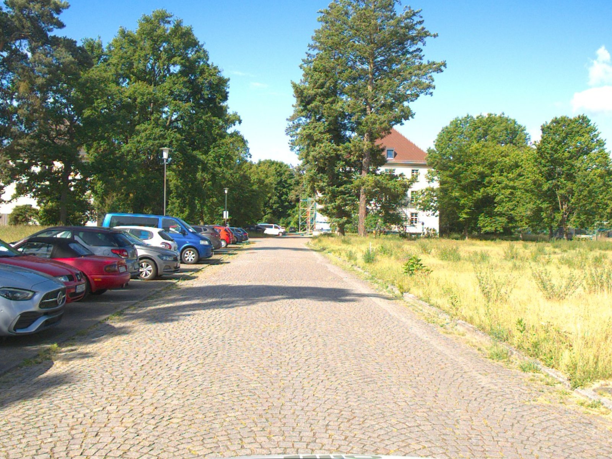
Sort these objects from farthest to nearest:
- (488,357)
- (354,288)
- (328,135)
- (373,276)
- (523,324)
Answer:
1. (328,135)
2. (373,276)
3. (354,288)
4. (523,324)
5. (488,357)

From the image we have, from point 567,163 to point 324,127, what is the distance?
25.1 metres

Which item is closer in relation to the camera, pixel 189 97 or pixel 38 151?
pixel 38 151

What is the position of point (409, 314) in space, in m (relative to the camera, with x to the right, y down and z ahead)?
(1.90, 1.49, 11.41)

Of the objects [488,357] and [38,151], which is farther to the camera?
[38,151]

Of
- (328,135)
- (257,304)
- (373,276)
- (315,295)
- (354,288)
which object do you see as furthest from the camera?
(328,135)

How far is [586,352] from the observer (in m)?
7.04

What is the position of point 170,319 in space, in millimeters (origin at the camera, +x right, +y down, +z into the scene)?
(-2234, 1407, 10140)

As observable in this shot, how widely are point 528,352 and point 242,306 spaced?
5.57 meters

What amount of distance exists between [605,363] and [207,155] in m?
70.5

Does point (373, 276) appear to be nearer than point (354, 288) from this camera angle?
No

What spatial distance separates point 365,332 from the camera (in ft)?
30.0

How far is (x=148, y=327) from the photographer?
9464 millimetres

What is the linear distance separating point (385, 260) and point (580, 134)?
127ft

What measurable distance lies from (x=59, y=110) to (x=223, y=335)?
2467 inches

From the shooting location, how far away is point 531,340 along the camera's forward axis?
8.14m

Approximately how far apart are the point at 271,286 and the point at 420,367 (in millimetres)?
9150

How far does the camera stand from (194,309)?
452 inches

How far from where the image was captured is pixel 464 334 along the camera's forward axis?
31.8 feet

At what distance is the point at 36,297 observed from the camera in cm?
813

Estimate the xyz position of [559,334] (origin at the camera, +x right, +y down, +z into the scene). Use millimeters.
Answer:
(3287, 1301, 8040)

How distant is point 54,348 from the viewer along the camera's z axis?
26.2ft

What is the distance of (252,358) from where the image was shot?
7.19 m
